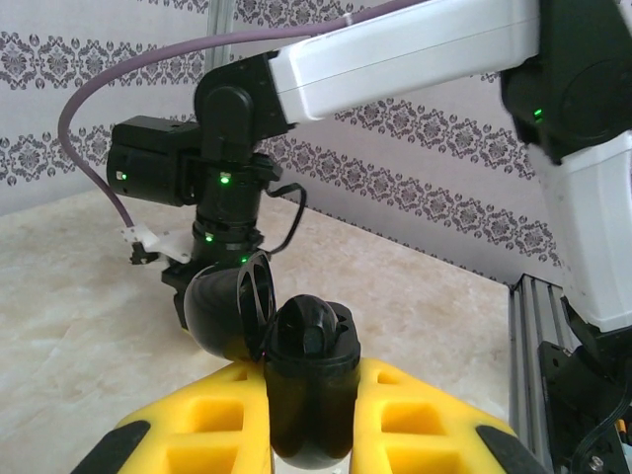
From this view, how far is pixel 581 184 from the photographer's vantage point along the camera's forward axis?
30.2 cm

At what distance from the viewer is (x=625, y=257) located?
33.1cm

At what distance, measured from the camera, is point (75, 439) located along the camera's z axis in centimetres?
30.7

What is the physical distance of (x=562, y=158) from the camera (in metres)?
0.29

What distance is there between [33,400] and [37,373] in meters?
0.03

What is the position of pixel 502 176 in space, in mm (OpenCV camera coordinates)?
(343, -114, 687)

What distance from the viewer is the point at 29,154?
570 millimetres

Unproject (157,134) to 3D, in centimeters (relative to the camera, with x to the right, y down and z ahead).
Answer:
(-12.1, -8.4, 30.9)

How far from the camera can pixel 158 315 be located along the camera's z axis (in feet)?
1.46

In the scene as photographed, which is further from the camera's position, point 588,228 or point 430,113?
point 430,113

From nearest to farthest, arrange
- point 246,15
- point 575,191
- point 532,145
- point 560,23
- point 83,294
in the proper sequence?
point 560,23 → point 575,191 → point 532,145 → point 83,294 → point 246,15

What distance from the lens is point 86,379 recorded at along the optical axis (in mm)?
354

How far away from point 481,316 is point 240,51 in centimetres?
69.5

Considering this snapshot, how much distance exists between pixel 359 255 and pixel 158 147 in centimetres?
42.5

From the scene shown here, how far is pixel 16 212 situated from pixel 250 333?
0.64 meters

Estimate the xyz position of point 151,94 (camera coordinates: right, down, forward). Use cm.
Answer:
(-30.1, -27.8, 73.5)

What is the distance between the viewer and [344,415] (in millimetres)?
76

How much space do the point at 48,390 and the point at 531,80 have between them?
46.4 cm

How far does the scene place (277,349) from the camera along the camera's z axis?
7.6 centimetres

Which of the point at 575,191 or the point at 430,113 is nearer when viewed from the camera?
the point at 575,191

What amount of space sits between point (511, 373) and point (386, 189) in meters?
0.42

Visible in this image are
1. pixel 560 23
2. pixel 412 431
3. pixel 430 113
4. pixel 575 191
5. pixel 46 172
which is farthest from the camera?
pixel 430 113

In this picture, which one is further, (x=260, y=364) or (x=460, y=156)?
(x=460, y=156)
